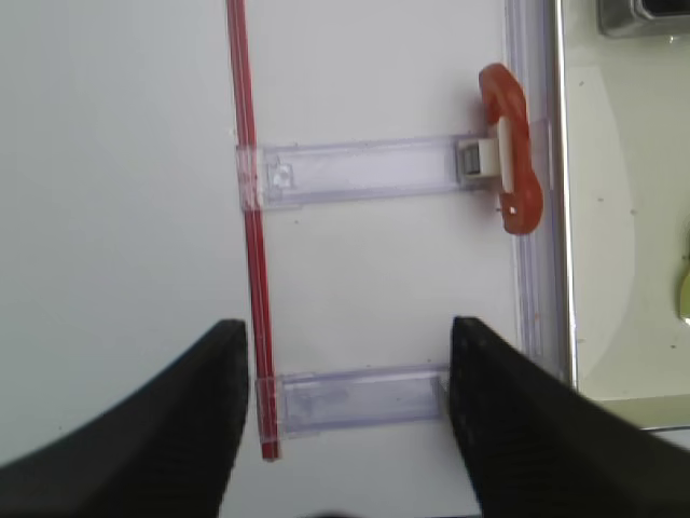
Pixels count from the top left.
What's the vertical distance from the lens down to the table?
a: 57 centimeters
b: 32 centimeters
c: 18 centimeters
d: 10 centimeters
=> b
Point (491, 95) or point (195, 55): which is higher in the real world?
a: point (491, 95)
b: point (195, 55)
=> a
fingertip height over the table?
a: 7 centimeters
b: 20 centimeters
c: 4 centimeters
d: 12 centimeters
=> b
